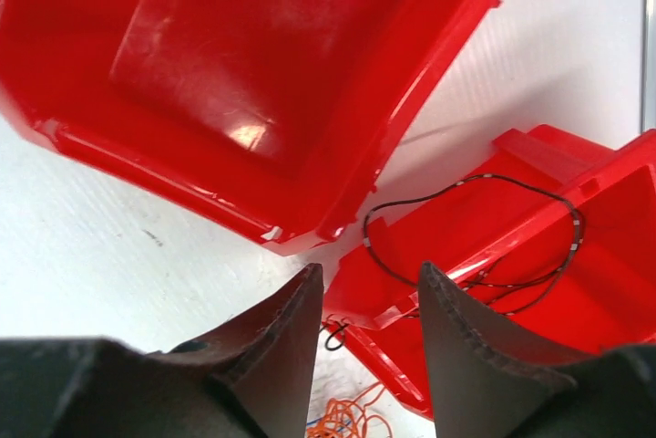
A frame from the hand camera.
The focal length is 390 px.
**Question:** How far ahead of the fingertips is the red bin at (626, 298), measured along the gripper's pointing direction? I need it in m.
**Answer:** 0.031

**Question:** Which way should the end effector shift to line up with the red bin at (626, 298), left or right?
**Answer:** right

